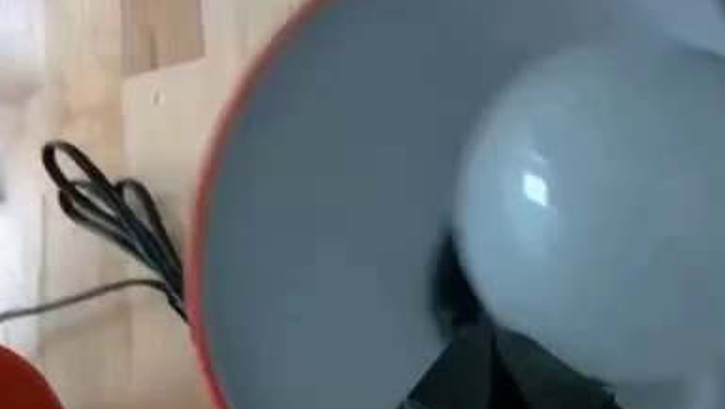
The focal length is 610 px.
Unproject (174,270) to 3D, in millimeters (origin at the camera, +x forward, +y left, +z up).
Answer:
(271, 79, -29)

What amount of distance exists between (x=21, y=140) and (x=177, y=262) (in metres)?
0.114

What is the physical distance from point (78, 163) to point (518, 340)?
263mm

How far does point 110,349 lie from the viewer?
0.276 metres

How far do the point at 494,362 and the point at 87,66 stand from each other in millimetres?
294

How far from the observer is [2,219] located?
31.2 cm

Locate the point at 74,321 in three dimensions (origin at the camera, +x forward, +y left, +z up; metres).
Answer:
(0.285, 0.127, -0.053)

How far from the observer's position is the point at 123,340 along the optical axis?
10.83 inches

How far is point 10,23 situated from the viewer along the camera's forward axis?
13.57 inches

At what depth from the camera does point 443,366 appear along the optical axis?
83mm

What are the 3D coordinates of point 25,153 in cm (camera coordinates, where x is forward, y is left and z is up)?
(31.9, 16.1, 2.4)

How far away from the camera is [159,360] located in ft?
0.875

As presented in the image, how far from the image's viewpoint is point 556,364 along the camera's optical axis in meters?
0.082

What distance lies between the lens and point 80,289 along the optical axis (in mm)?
289

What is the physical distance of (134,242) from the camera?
282mm
